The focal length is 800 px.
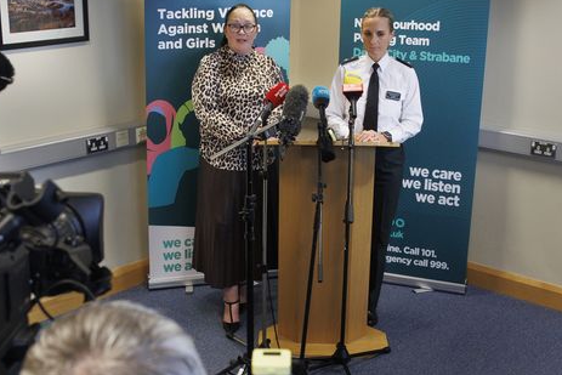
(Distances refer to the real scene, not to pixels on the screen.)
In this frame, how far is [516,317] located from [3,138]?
116 inches

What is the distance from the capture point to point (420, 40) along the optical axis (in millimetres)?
4639

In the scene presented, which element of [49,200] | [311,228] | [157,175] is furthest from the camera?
[157,175]

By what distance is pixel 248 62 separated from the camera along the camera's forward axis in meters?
4.31

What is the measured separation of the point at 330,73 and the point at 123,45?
1.45 metres

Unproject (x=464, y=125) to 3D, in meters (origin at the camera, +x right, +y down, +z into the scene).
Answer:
(1.05, -0.35, 4.59)

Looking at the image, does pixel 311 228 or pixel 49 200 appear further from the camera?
pixel 311 228

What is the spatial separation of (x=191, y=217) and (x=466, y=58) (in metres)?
1.83

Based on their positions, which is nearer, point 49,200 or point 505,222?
point 49,200

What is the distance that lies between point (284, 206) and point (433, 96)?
1.35 m

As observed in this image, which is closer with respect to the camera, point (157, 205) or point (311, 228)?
point (311, 228)

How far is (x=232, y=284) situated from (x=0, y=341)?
301 centimetres

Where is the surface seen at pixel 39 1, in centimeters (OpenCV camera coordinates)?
(-123, -94, 415)

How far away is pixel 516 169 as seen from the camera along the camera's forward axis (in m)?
4.73

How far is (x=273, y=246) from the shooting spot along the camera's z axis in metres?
4.55

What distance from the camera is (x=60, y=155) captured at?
4.27 metres

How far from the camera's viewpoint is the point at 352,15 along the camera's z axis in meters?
4.75

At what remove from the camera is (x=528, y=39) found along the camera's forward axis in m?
4.57

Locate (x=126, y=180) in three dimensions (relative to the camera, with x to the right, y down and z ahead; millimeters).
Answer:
(-914, -41, 4770)

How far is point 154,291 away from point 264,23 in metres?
1.72

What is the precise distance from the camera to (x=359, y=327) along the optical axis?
4042mm

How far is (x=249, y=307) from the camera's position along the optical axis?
10.8 ft

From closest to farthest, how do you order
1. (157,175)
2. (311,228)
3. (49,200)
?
1. (49,200)
2. (311,228)
3. (157,175)
